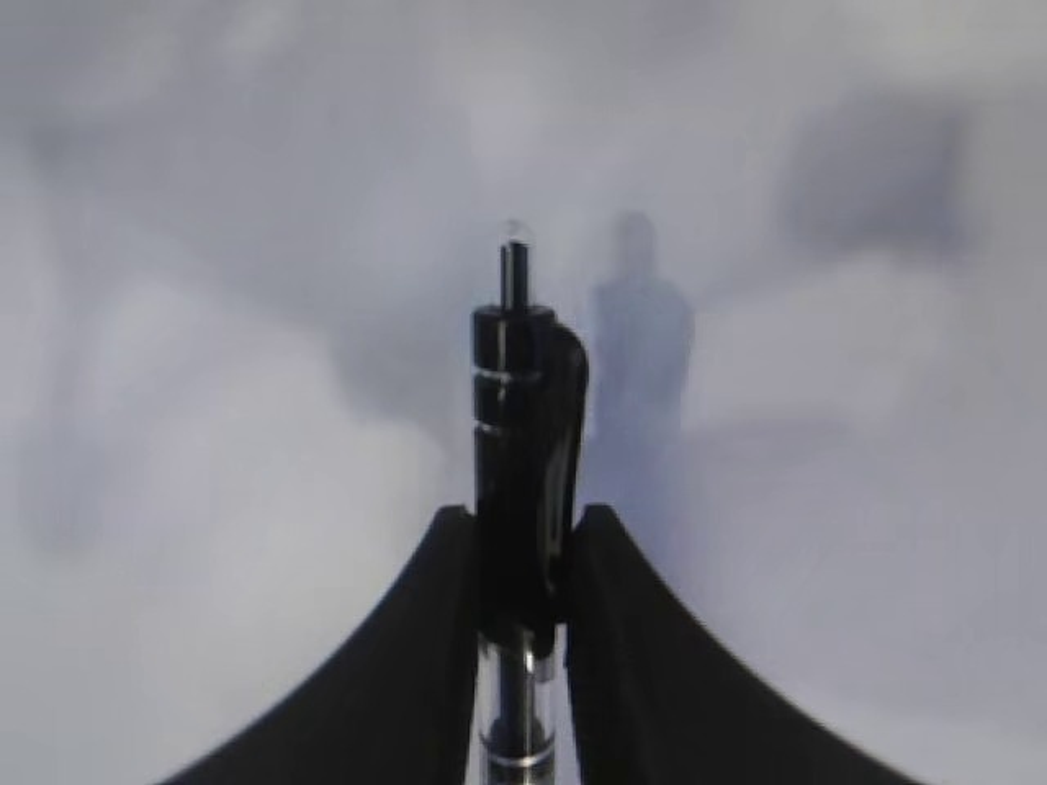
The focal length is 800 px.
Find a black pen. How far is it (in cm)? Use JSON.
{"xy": [521, 411], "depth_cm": 10.4}
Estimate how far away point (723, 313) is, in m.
0.143
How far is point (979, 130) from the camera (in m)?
0.136
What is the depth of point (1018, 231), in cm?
14.1
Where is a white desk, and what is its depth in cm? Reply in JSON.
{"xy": [198, 411], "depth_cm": 14.5}
